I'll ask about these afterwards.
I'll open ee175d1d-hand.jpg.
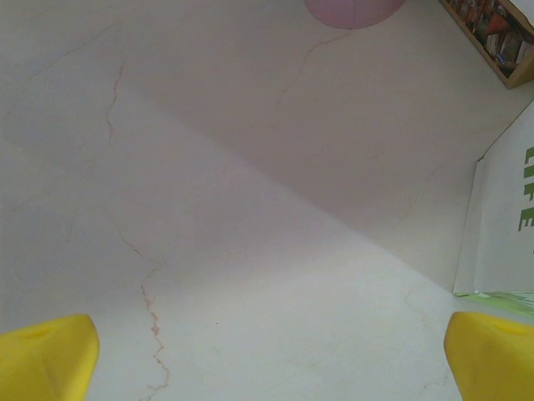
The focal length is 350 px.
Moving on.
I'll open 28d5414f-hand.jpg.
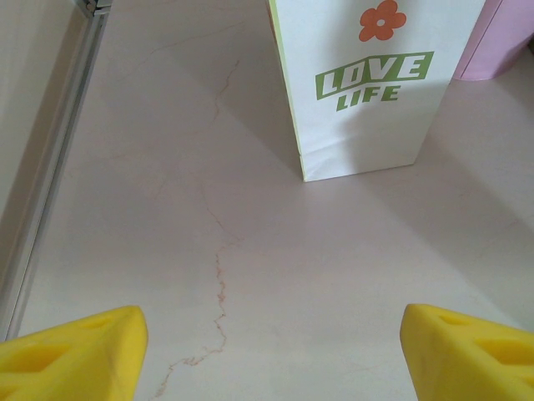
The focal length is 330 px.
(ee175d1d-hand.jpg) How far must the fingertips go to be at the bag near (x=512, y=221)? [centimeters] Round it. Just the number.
16
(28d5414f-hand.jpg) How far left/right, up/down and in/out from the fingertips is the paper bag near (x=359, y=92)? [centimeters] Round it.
6 right, 4 up and 17 forward
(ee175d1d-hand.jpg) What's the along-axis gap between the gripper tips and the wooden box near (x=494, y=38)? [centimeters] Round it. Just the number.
24
